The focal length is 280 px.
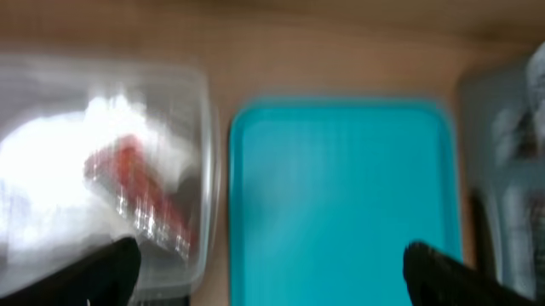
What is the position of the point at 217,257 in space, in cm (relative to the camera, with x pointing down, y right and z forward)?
(12.3, -6.6, 32.8)

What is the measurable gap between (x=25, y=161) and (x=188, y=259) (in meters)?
0.195

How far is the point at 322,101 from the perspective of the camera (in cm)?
36.1

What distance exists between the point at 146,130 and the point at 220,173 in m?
0.095

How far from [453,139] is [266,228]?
280 mm

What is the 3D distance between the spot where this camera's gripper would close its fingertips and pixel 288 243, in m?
0.259

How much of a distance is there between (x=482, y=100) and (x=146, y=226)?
1.461 feet

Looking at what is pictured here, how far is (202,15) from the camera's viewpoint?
0.347m

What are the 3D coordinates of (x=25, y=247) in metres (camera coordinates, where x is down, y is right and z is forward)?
(0.096, -0.252, 0.280)

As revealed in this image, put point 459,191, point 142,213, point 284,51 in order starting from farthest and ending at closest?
point 459,191 > point 284,51 > point 142,213

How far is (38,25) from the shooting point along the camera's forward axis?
316 millimetres

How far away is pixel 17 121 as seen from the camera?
299mm

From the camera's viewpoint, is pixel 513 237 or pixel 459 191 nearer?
pixel 513 237

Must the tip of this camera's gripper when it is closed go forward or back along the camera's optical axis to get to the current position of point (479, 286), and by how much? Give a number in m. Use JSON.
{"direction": "back", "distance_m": 0.032}

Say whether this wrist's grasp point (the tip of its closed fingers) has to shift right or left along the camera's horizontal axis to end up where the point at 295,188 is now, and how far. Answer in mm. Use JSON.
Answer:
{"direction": "right", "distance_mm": 29}

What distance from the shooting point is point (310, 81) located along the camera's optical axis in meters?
0.365

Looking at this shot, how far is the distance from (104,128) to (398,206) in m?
0.367

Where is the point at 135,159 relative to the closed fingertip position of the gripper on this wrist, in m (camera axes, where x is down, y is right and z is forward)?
(-0.028, -0.143, 0.194)

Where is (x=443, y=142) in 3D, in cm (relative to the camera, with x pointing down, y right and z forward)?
(-1.6, 23.5, 38.0)

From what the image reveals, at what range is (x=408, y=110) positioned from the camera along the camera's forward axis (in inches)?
15.03

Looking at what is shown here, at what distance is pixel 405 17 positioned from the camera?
371mm

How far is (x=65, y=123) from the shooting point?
0.289m

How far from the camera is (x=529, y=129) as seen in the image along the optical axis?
1.027 ft

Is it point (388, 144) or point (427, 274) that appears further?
point (388, 144)

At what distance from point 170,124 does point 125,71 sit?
0.084 metres

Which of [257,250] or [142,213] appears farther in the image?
[257,250]

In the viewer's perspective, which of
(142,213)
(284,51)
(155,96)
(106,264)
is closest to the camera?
(106,264)
